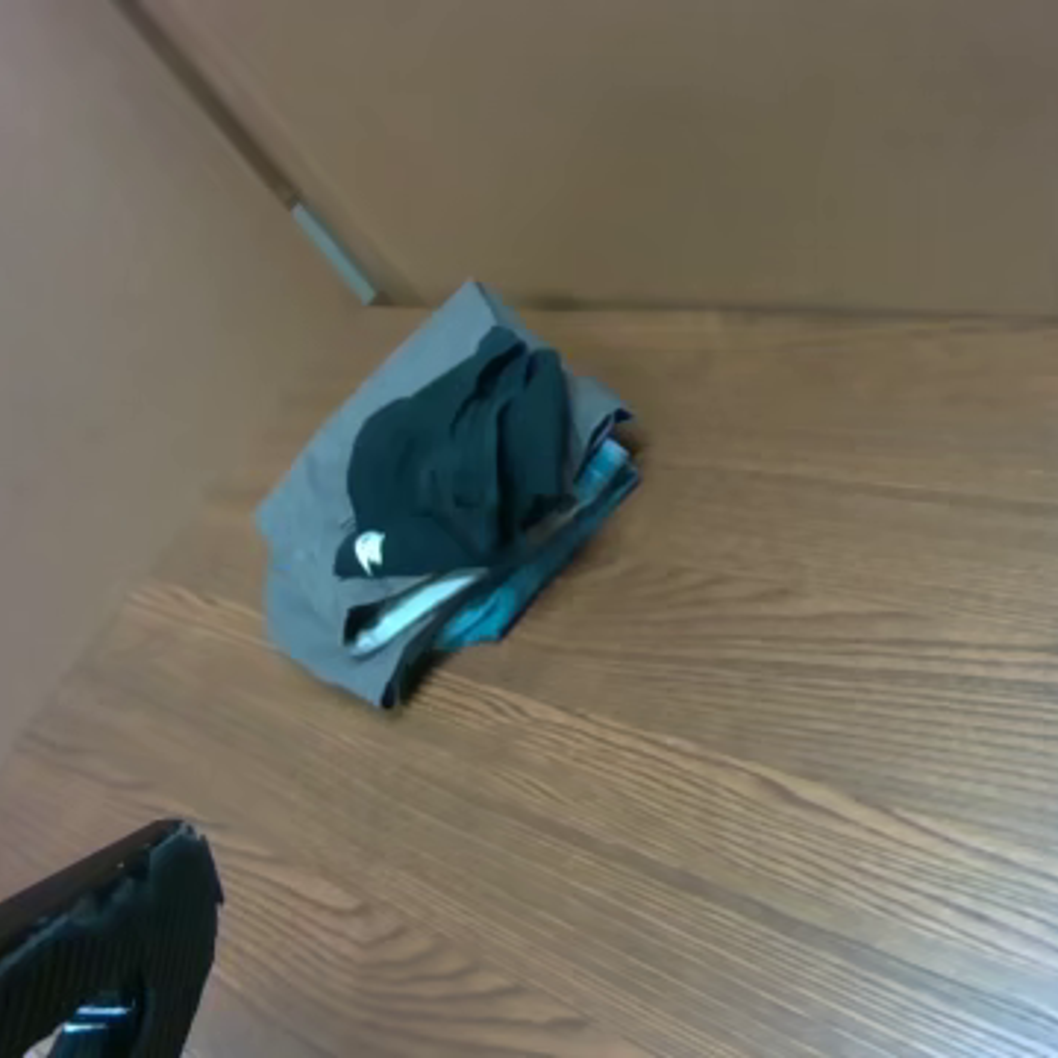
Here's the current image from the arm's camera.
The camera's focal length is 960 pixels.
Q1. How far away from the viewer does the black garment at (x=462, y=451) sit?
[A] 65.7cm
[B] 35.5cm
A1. A

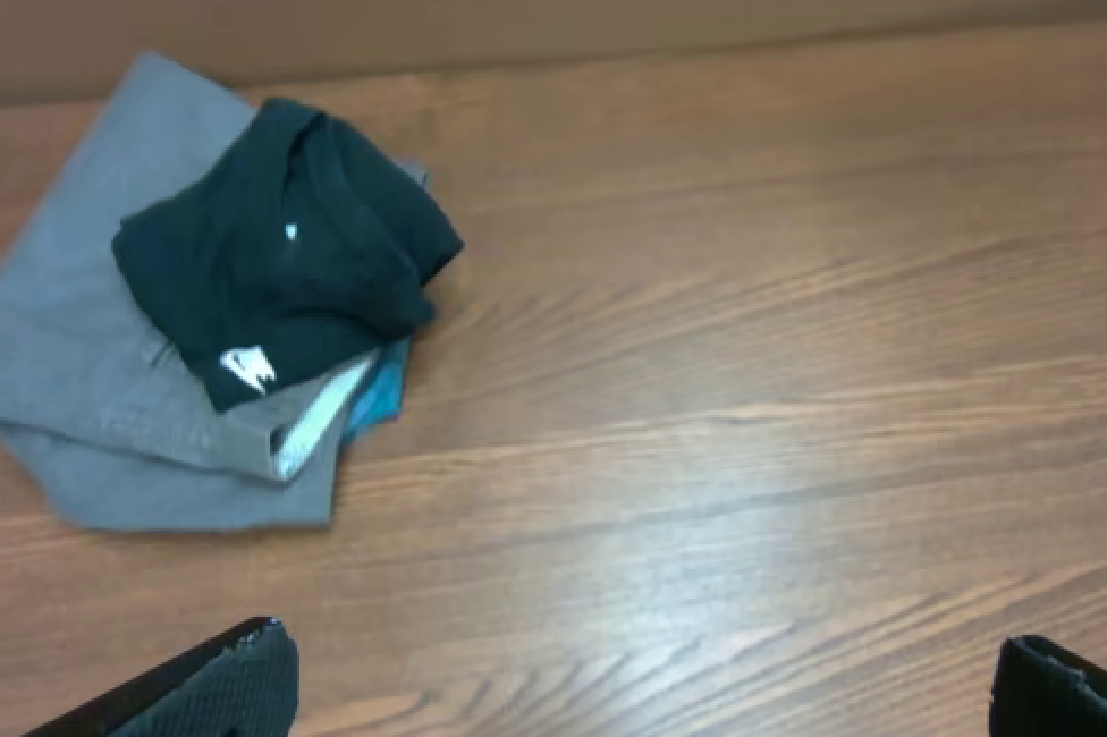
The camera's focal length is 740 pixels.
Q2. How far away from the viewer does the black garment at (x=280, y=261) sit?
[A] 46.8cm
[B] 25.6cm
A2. A

